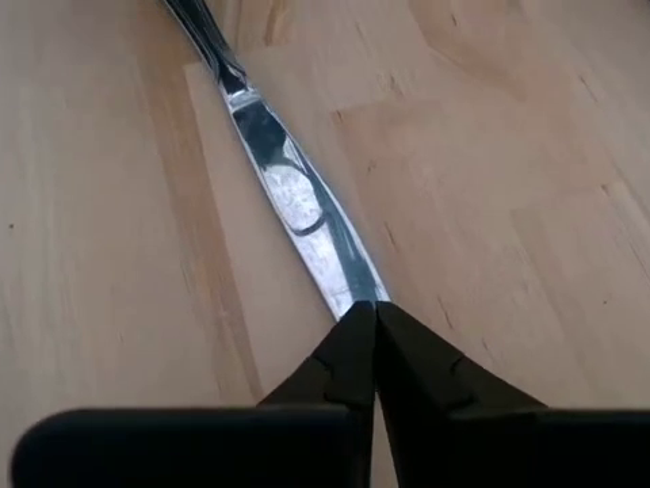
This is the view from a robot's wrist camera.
The depth at the spot at pixel (477, 326) is 13.7 centimetres.
In camera coordinates, the spot at pixel (210, 149) has a depth of 15.3 centimetres.
The camera sees the spot at pixel (44, 174) at a depth of 14.6 centimetres.
Between the spot at pixel (482, 290) and the spot at pixel (142, 45), the one lying at greater depth is the spot at pixel (142, 45).
The actual distance between the spot at pixel (142, 45) and the spot at pixel (57, 205) is close to 7.0 centimetres.
In the real scene, the spot at pixel (477, 326) and the spot at pixel (88, 277) are separated by 12.2 centimetres, point to point.
Measured from the camera, the spot at pixel (57, 205) is 14.3 centimetres away.
